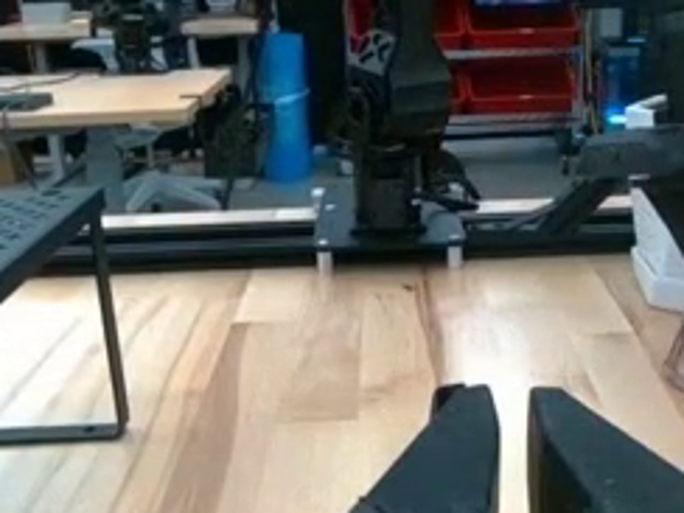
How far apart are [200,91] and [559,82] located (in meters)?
2.920

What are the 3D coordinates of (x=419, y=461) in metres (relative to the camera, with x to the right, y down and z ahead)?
(0.007, 0.019, 0.083)

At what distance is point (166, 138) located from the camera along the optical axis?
8.200 feet

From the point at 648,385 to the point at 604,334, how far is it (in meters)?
0.076

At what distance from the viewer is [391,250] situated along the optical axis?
75.5 centimetres

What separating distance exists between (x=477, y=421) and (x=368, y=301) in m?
0.590

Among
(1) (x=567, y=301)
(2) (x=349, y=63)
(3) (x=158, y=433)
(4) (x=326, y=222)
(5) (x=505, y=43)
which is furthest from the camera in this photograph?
(5) (x=505, y=43)

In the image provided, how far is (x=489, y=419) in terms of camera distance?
94mm

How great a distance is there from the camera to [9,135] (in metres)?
2.144

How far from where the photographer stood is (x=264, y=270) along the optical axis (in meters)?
0.769

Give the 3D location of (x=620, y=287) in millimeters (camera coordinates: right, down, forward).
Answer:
(215, 24, 682)

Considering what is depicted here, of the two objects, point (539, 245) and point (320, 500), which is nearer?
point (320, 500)

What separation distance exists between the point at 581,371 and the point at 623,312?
0.104 metres

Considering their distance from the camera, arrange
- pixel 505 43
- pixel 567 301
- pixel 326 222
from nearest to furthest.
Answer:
1. pixel 567 301
2. pixel 326 222
3. pixel 505 43

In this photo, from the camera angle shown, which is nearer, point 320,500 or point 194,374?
point 320,500

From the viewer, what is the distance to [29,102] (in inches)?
89.67

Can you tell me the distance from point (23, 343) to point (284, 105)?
4080 millimetres

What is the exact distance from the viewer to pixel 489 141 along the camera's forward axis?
4.783 metres

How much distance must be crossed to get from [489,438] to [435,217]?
70.2 cm

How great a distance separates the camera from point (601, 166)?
45.8 cm

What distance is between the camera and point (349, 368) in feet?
1.890

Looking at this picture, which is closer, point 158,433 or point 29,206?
point 29,206

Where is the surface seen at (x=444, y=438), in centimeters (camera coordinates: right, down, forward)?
(1.0, 1.8, 8.8)
